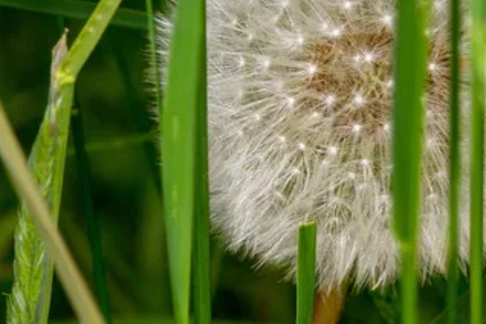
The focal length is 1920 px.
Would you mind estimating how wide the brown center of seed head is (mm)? Around 15 mm, I'd say.
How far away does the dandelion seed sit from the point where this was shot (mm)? I'd say 203 mm.
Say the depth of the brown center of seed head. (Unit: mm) Looks like 204 mm.
